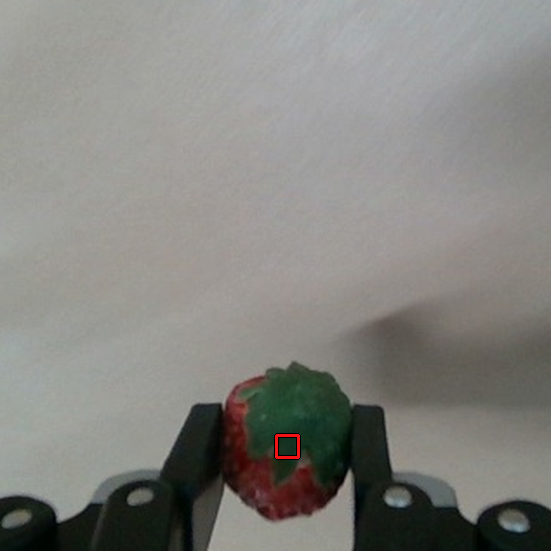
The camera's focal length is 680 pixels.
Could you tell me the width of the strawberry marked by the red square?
0.027 metres

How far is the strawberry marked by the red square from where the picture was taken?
0.140 metres

